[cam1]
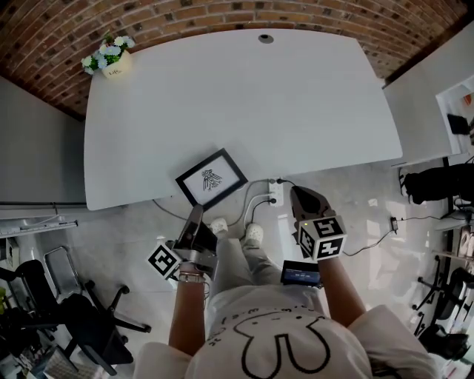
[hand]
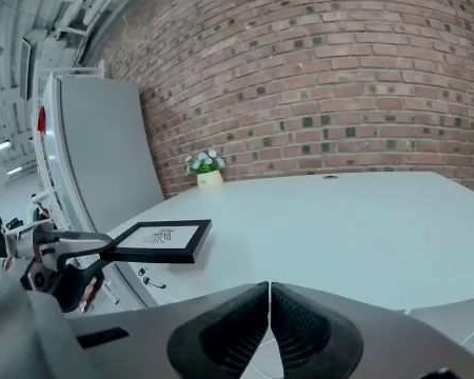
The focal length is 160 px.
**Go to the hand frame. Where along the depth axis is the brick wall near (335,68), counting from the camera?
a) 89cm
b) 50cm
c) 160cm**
b

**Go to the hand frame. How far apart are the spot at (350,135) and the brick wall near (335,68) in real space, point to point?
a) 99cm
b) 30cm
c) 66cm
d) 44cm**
b

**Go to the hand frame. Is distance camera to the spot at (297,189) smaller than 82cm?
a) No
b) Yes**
b

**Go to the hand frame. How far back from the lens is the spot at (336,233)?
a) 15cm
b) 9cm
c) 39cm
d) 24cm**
d

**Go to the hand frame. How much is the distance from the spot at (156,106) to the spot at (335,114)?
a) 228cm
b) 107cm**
b

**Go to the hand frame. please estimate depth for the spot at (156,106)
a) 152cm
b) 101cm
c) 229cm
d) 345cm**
b

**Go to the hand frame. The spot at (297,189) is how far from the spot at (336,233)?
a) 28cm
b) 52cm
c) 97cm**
a

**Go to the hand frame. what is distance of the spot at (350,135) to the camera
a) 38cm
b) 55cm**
b

